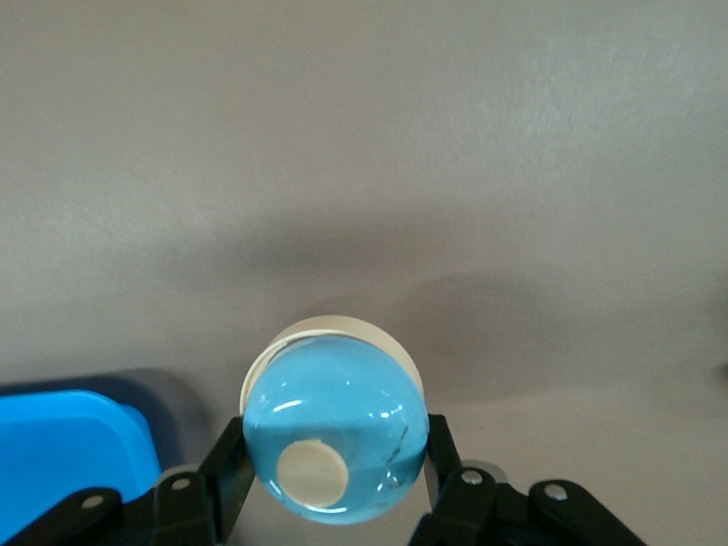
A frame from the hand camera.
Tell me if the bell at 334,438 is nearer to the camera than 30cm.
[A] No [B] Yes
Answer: B
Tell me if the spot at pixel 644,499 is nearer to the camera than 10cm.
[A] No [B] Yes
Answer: A
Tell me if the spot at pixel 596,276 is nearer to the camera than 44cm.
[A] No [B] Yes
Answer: B
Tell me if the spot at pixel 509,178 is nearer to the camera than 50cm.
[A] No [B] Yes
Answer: B
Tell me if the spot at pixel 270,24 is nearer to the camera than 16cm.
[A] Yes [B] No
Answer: B
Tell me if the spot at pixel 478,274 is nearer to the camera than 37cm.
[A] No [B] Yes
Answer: B
